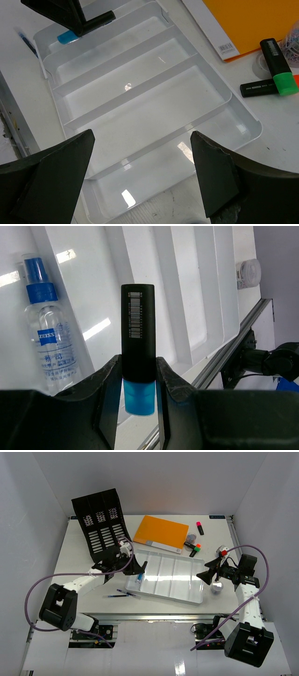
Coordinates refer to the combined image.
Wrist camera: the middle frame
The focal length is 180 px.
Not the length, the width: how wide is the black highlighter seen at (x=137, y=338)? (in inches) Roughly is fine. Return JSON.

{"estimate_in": 1}

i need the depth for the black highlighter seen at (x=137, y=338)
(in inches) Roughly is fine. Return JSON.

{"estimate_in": 5}

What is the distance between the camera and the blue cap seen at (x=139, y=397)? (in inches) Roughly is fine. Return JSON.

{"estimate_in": 6}

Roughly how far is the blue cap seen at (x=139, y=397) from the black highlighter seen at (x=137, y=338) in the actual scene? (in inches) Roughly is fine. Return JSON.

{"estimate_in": 2}

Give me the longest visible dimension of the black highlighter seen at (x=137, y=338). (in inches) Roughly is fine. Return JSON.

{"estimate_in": 4}

